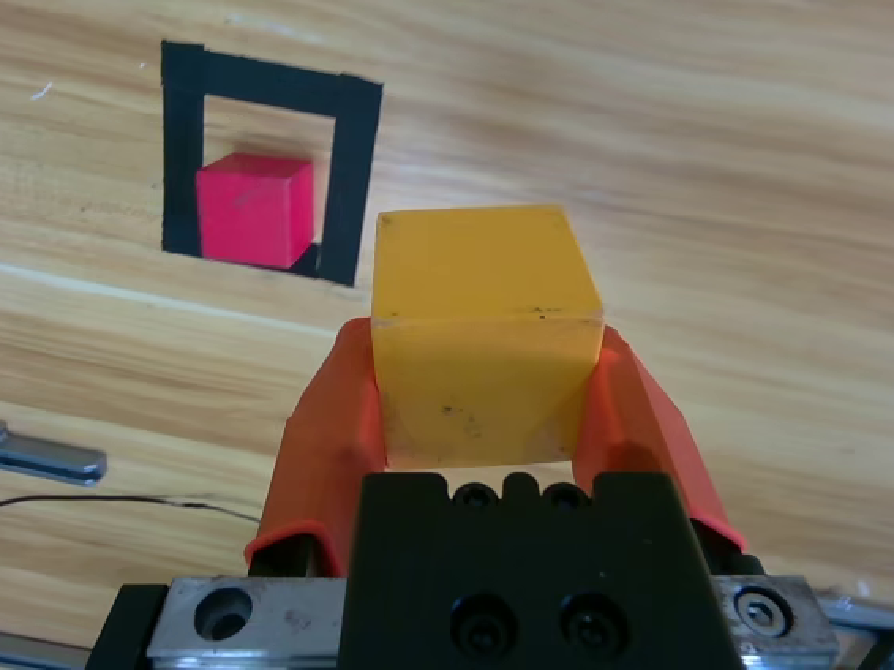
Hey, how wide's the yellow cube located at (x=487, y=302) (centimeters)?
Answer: 4.2cm
